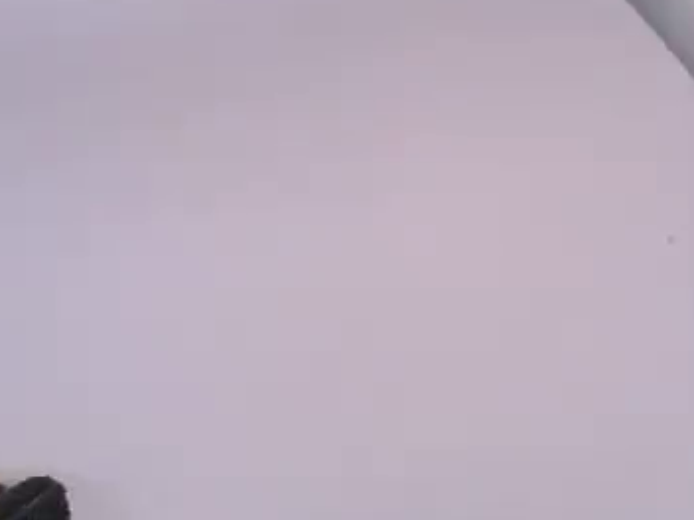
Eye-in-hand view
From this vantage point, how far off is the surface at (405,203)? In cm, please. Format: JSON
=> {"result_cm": 35.8}
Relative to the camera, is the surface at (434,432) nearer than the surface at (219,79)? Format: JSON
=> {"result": true}
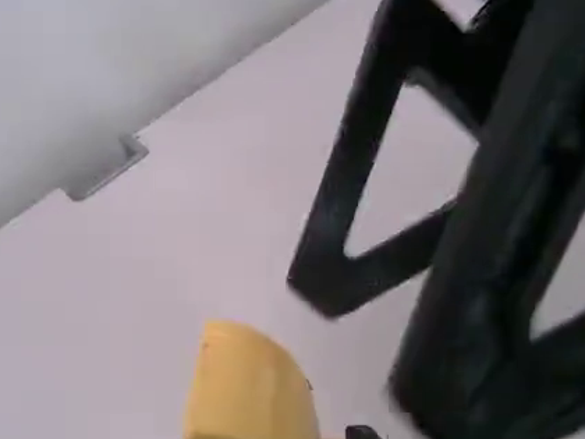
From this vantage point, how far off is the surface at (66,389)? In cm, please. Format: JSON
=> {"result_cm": 28.2}
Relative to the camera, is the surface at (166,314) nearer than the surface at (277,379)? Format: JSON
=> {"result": false}
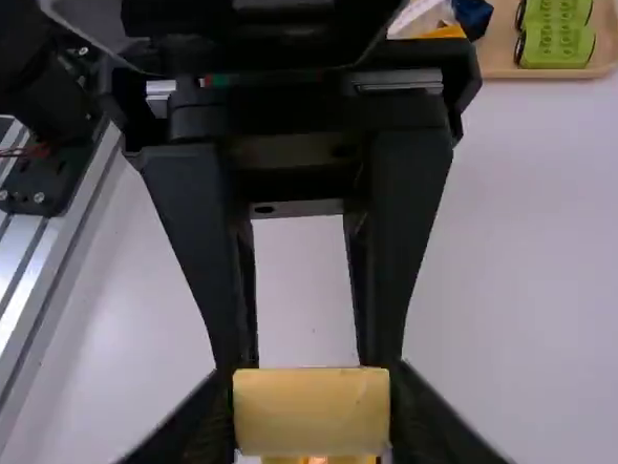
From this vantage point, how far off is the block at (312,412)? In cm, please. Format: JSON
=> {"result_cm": 8.2}
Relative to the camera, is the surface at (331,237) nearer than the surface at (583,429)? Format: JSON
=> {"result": false}
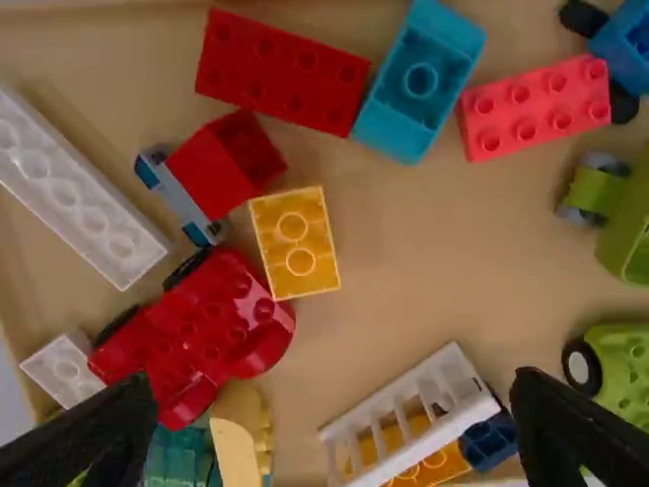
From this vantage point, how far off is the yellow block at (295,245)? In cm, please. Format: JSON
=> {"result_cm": 17.9}
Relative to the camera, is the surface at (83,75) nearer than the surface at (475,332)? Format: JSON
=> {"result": true}
